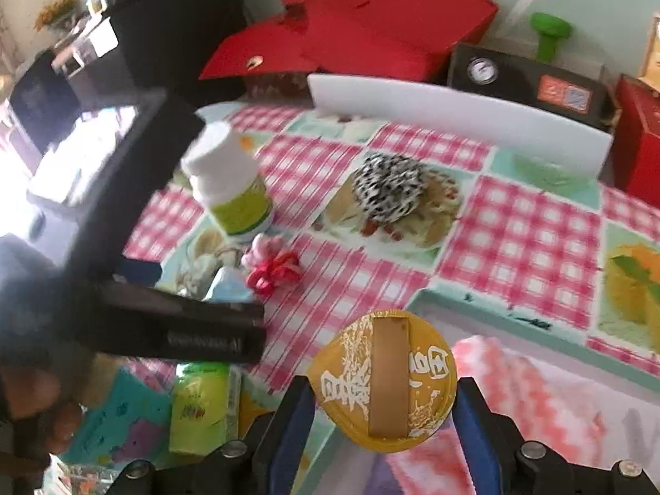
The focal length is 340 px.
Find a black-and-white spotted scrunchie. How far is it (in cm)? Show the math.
Location: (387, 186)
Edge pixels: (354, 175), (418, 199)
Apparent size = √((418 − 354)² + (199 − 175)²) = 68 px
Actual size ≈ 5.1 cm
Distance from the camera = focal length × actual size ÷ apparent size = 340 × 5.1 ÷ 68 = 25.5 cm
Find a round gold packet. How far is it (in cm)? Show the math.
Location: (384, 380)
Edge pixels: (341, 330), (437, 429)
Apparent size = √((437 − 341)² + (429 − 330)²) = 138 px
Actual size ≈ 4.8 cm
Distance from the camera = focal length × actual size ÷ apparent size = 340 × 4.8 ÷ 138 = 11.8 cm
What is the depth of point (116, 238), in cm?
8.2
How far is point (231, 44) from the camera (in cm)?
49.8
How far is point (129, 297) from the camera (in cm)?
8.3
